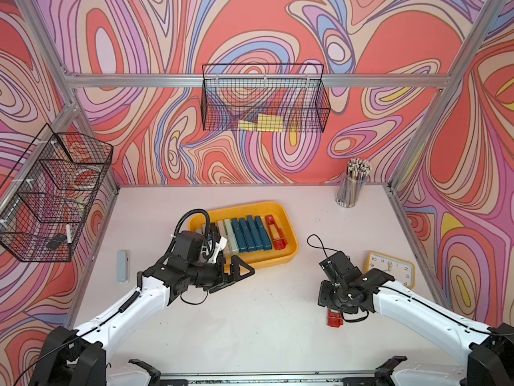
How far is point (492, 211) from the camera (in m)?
0.78
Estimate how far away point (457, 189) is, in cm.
90.0
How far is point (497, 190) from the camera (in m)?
0.76
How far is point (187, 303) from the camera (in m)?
0.71
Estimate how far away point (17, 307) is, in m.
0.74
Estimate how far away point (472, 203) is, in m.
0.84
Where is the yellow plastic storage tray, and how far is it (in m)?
(283, 213), 1.056 m
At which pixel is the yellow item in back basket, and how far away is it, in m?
(264, 120), 0.925 m
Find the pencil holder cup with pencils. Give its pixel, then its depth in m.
(358, 170), 1.026 m
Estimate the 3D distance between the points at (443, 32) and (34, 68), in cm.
114.4
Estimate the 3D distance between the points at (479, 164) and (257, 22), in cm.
73.9
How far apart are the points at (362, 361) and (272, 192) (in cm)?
70.0
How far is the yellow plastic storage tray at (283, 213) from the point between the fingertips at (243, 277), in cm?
34.3
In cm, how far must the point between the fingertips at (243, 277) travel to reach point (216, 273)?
10.2
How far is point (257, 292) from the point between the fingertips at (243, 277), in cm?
16.1
